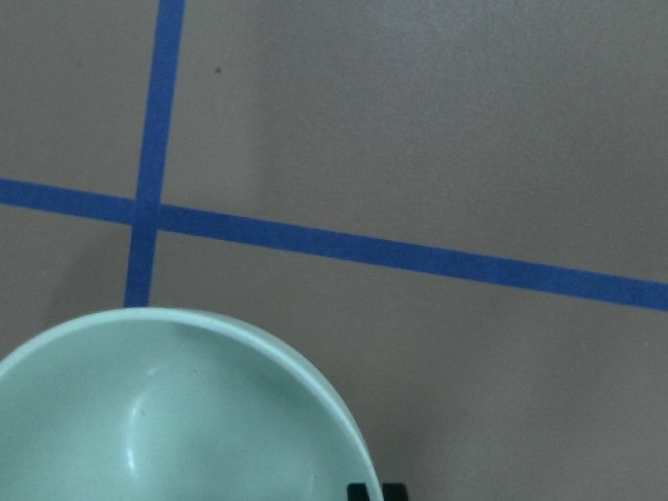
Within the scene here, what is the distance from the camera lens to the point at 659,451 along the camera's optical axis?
7.12 inches

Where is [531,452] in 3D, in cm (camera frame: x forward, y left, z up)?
(18.4, -7.6, -7.8)

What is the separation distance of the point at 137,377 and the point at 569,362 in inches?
6.32

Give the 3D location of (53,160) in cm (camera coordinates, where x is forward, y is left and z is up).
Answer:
(18.8, 11.0, 3.5)

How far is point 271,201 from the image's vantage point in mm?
183

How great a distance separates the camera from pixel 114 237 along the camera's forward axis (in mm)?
189

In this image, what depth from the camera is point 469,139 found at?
0.579ft

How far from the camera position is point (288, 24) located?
0.582 feet

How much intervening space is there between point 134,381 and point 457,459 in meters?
0.126

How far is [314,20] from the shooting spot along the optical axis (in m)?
0.177

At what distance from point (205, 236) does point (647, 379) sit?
0.175 metres

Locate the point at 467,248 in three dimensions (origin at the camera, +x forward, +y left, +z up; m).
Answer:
(0.180, -0.050, 0.000)

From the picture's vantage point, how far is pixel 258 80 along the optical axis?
180mm

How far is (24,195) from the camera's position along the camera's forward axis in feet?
0.624

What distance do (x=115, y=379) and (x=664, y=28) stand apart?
23.1cm

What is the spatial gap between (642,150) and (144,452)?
0.706 ft

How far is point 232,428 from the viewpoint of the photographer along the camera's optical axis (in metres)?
0.183

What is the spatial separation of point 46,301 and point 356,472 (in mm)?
138
